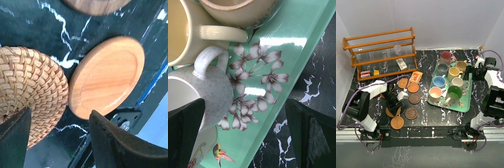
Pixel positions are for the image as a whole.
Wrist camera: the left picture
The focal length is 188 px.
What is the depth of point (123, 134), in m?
0.092
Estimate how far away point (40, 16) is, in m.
0.117
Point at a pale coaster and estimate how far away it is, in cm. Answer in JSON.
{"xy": [106, 76], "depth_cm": 17.4}
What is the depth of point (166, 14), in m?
0.178
